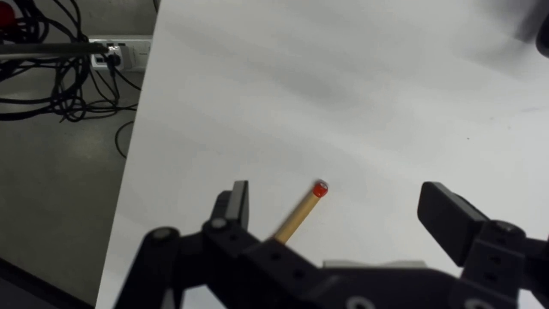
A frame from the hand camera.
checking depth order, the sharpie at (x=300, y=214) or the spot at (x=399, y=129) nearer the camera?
The spot at (x=399, y=129)
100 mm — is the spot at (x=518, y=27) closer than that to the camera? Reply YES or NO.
NO
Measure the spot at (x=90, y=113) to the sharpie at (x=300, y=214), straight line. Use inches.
51.5 in
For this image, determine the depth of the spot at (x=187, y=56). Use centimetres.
30.5 cm
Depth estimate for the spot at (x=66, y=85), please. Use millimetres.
1260 mm
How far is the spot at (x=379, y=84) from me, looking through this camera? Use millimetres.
278 mm
